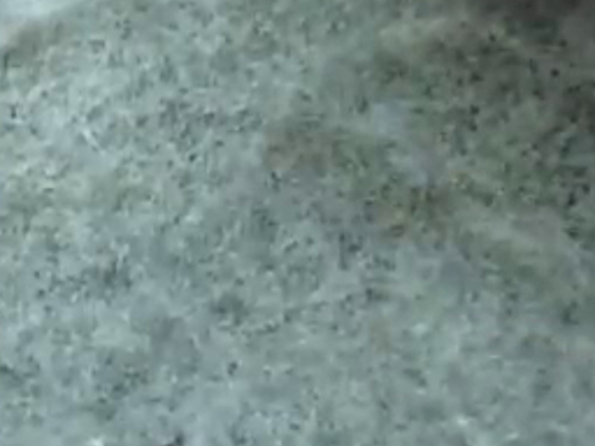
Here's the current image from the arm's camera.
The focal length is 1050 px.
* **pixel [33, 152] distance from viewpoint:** 13.9cm.
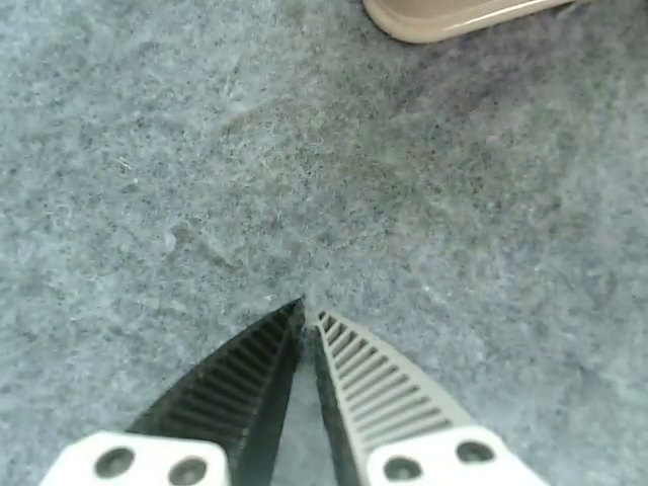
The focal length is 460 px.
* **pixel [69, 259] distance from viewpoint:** 14.4cm.
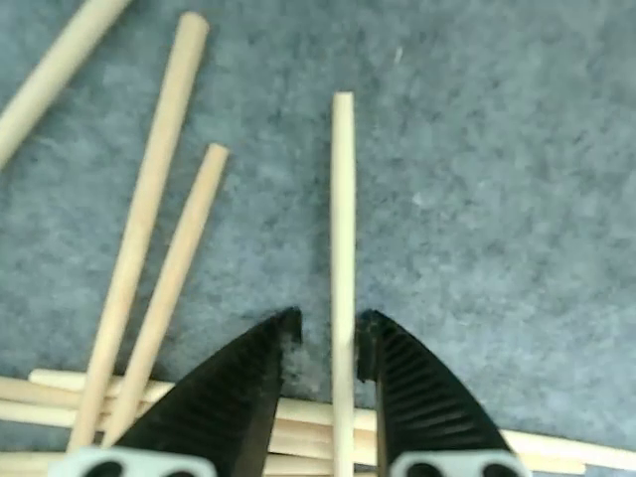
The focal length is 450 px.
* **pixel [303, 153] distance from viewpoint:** 10.5cm.
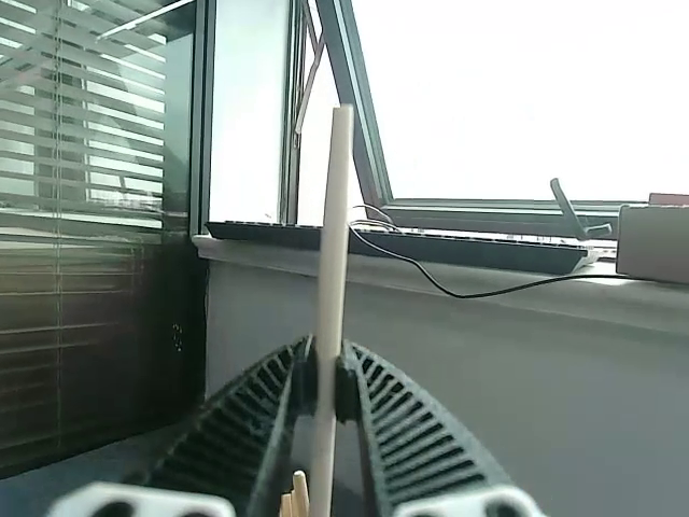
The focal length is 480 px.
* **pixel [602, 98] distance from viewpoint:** 67.3cm.
